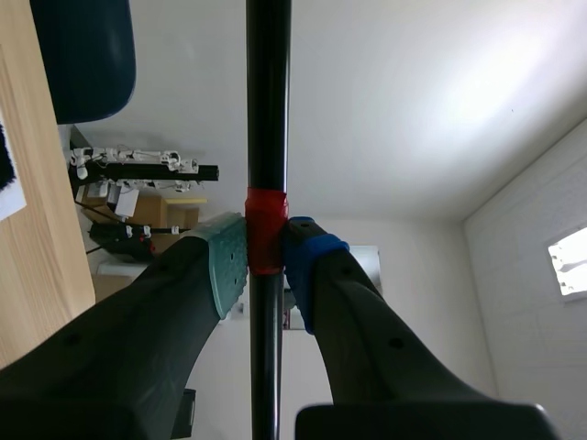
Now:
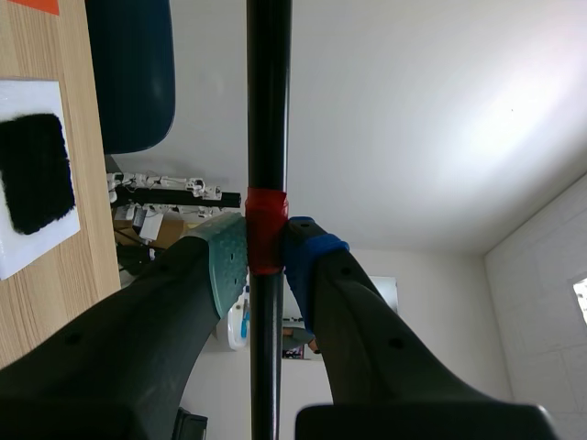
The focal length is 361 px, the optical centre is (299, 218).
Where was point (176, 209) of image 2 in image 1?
[152, 184]
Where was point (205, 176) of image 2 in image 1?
[180, 148]
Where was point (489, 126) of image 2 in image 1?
[469, 90]
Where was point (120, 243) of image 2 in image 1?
[96, 221]
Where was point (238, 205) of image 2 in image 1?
[216, 178]
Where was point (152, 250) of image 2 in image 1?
[129, 227]
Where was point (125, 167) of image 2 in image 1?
[94, 141]
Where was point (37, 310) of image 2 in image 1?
out of view
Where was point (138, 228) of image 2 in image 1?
[112, 205]
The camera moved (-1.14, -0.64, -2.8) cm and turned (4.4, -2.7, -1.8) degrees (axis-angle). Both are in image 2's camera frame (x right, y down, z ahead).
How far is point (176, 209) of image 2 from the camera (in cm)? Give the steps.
Same point in image 1: (152, 184)
Lens distortion: small
With the camera's turn undone = (152, 184) rotated by (-4.4, 2.7, 1.8) degrees = (173, 208)
Shift in x = 173 − 176 = -3 px, too small to triangulate
Depth ≈ 208.8 cm
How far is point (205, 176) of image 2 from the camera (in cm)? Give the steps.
Same point in image 1: (180, 148)
Lens distortion: small
With the camera's turn undone = (180, 148) rotated by (-4.4, 2.7, 1.8) degrees = (202, 174)
Shift in x = 202 − 205 = -3 px, too small to triangulate
Depth ≈ 200.4 cm
